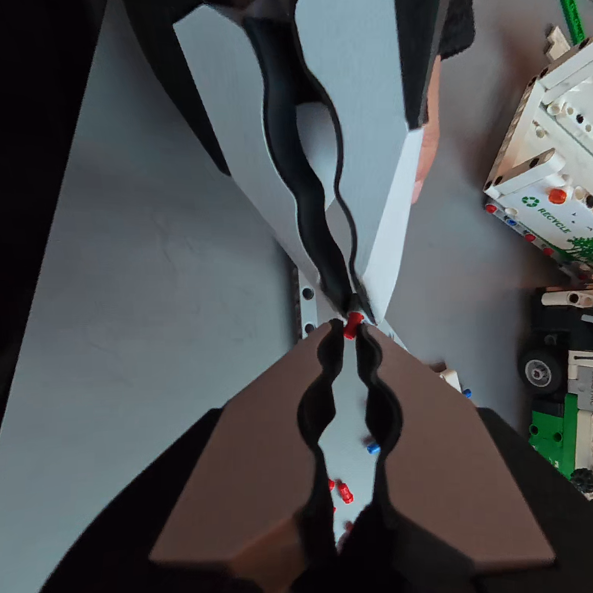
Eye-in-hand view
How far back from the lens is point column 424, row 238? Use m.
0.222

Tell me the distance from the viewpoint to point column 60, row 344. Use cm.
16.7

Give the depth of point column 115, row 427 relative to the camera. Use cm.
17.1

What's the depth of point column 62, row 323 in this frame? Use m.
0.168

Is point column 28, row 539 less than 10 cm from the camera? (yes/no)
no

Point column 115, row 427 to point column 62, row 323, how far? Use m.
0.044

